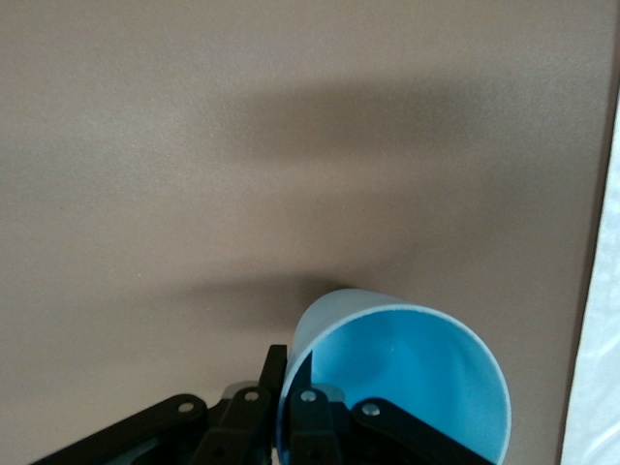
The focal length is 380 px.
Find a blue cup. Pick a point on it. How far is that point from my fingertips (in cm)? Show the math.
Where the fingertips would meet: pixel (289, 378), depth ≈ 16.4 cm
Blue cup: pixel (388, 348), depth ≈ 20.0 cm
Forward = object depth - fingertip depth = 20.0 - 16.4 = 3.6 cm
Right of the fingertips ≈ 5.1 cm
Down from the fingertips ≈ -0.3 cm
Distance = sqrt(forward^2 + right^2 + down^2) = sqrt(3.6^2 + 5.1^2 + (-0.3)^2) = 6.2 cm
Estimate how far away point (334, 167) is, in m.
0.18
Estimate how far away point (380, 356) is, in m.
0.20
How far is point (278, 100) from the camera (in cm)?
17.3
